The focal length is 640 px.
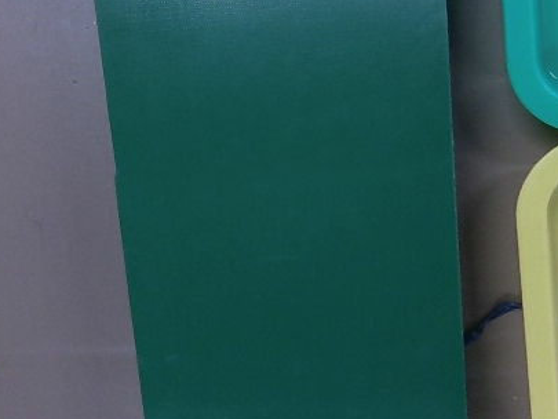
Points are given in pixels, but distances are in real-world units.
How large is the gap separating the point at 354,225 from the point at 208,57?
95mm

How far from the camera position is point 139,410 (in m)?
0.380

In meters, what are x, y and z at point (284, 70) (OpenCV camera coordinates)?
(0.002, -0.058, 0.270)

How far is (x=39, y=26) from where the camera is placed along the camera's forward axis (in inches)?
14.12

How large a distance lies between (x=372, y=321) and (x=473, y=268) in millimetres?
89

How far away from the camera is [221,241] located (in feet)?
0.931

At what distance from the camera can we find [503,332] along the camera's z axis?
339 millimetres

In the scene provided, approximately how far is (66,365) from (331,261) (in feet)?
0.641

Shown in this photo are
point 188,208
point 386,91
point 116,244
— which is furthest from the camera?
point 116,244

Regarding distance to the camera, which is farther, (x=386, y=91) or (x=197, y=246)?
(x=197, y=246)

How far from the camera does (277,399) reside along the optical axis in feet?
0.948

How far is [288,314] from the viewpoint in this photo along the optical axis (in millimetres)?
283

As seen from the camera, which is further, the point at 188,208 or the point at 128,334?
the point at 128,334

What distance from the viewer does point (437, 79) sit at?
0.852 feet

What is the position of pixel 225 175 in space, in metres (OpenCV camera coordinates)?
(-0.023, -0.015, 0.280)

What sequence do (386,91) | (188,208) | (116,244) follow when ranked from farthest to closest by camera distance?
(116,244) > (188,208) > (386,91)

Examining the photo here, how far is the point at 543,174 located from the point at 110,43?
0.206 metres

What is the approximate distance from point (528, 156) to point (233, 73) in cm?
16.0

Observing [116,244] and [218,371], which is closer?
[218,371]

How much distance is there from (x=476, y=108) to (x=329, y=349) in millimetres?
146

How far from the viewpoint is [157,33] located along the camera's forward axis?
0.276 m

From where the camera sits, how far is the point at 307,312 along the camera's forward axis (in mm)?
282

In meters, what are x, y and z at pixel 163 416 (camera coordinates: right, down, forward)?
(-0.054, 0.097, 0.298)
